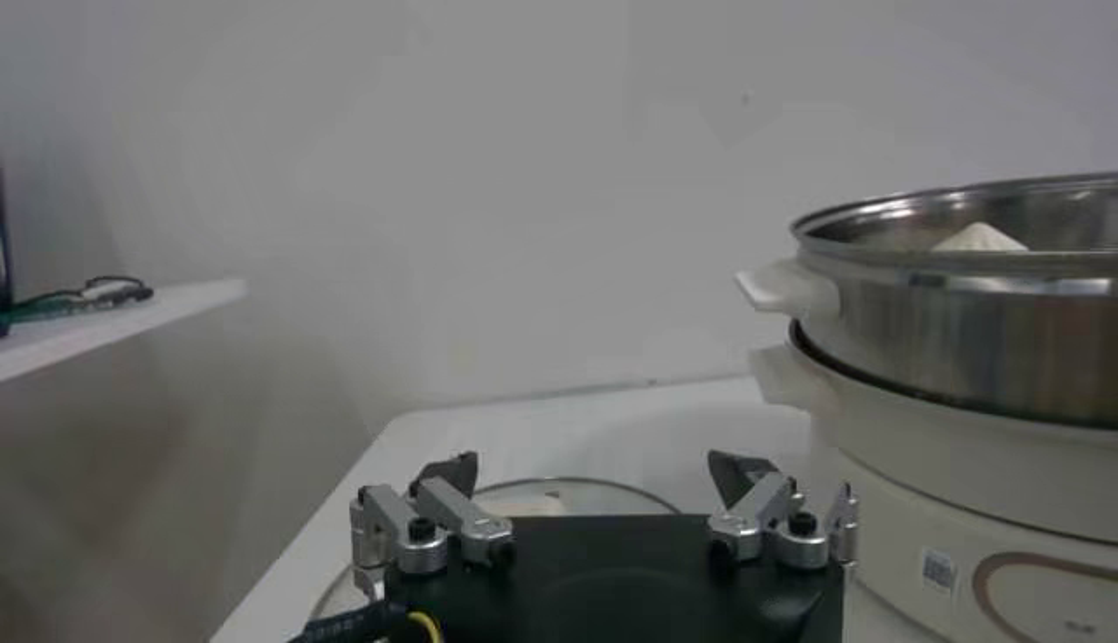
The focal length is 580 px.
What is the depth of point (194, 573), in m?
0.854
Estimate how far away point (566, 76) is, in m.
0.635
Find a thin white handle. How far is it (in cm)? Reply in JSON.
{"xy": [786, 289], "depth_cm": 32.8}
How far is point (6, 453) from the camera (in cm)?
81.4
